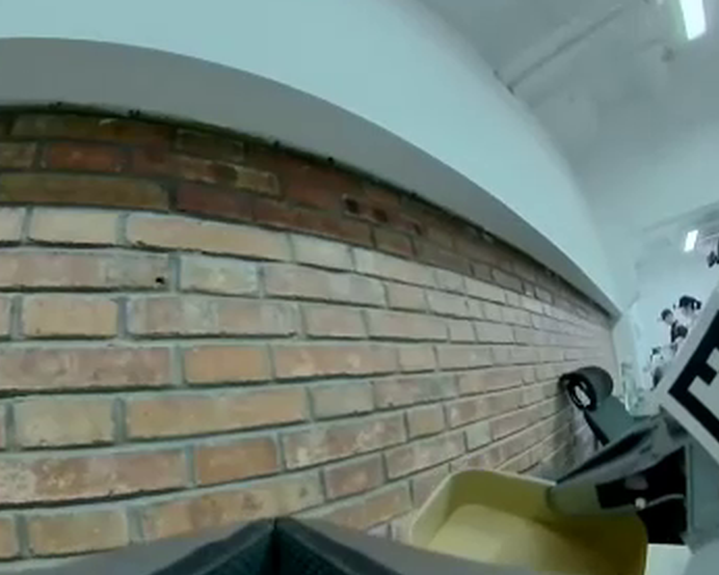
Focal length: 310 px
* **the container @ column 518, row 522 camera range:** 220mm.
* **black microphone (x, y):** No black microphone in this image.
